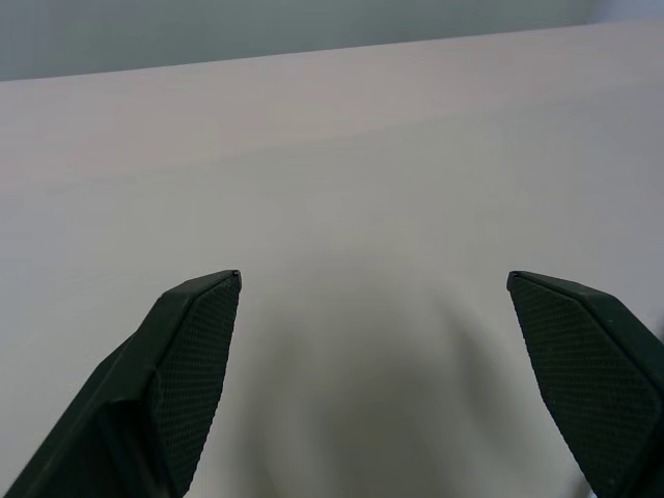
The distance from the camera to the spot at pixel column 418, row 364 minus the distance to the spot at pixel column 310, row 452 comes out to 2.7 cm.
Relative to the camera, the spot at pixel column 641, row 335 sits at a depth of 6.5 cm.
For the spot at pixel column 204, row 292 versus the spot at pixel column 330, row 396, the deeper object is the spot at pixel column 330, row 396.
Between the spot at pixel column 325, row 470 and the spot at pixel column 619, row 362, the greater distance from the camera belongs to the spot at pixel column 325, row 470.
